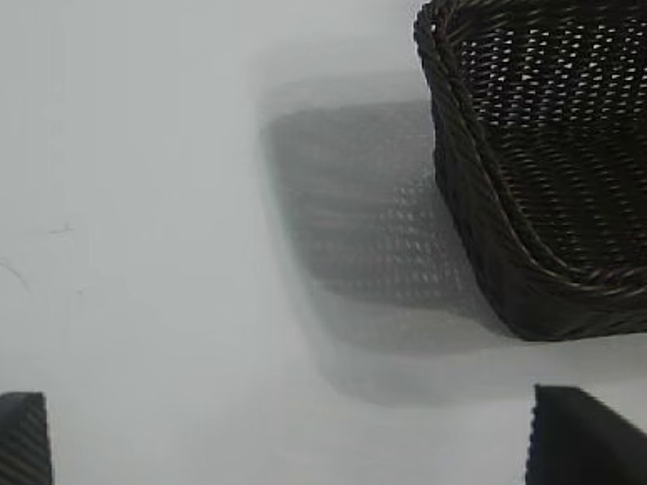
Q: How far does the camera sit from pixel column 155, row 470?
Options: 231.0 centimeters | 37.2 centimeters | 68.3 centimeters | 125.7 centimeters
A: 37.2 centimeters
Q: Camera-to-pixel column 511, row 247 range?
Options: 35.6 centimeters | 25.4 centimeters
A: 35.6 centimeters
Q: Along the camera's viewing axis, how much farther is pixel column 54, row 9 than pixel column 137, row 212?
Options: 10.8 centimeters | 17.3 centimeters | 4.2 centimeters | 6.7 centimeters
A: 10.8 centimeters
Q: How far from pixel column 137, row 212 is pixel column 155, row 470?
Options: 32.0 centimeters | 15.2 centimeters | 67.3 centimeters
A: 15.2 centimeters
